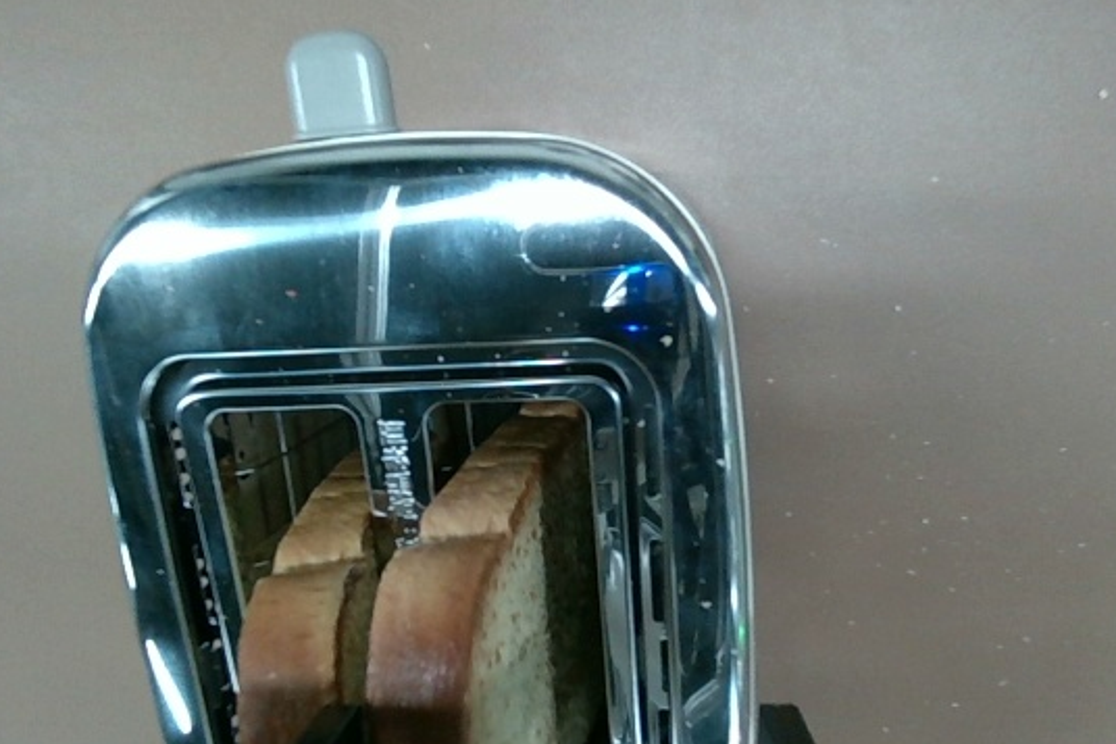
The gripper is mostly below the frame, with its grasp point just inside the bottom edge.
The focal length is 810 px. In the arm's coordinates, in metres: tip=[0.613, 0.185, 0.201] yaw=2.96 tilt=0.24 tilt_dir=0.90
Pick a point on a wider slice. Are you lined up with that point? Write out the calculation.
Wider slice: pixel (502, 626)
Where the gripper would land: (593, 612)
Error right in the image: about -0.012 m
Error up in the image: about 0.020 m
Image right, in the arm's axes = (cos(yaw), sin(yaw)) = (cos(2.96), sin(2.96)) = (-0.984, 0.181)
Image up, in the arm's axes = (-sin(yaw), cos(yaw)) = (-0.181, -0.984)
Move = error right * image right + error up * image up = -0.012 * (-0.984, 0.181) + 0.020 * (-0.181, -0.984) = (0.008, -0.022) m
Target = tip + move = (0.613, 0.185) + (0.008, -0.022) = (0.621, 0.163) m
Distance to move = sqrt(0.008^2 + (-0.022)^2) = 0.023 m
Lined up (within 0.02 m)? 0.023 >= 0.02, so no
